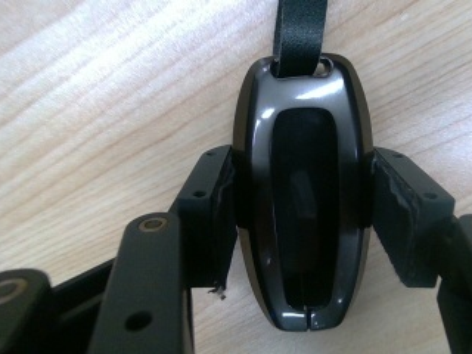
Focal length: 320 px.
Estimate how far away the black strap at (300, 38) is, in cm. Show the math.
True size ≈ 1.2 cm
Edge pixels: (274, 35), (321, 41)
Size in the image = sqrt((321 - 274)^2 + (41 - 35)^2) = 47 px
Distance from the camera = focal length * true size / size in the image = 320 * 1.2 / 47 = 8.2 cm
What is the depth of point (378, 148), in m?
0.107
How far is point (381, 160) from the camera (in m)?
0.092
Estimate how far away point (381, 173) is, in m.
0.089
